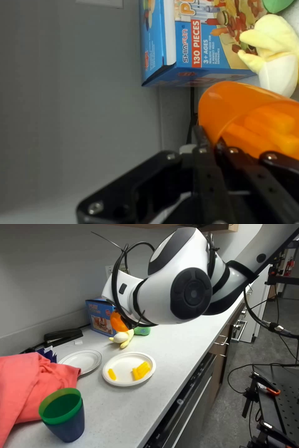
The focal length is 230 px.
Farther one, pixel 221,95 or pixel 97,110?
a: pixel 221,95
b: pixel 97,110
b
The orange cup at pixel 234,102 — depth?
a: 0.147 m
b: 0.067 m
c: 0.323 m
a
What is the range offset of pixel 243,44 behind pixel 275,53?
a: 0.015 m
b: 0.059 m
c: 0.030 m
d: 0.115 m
b
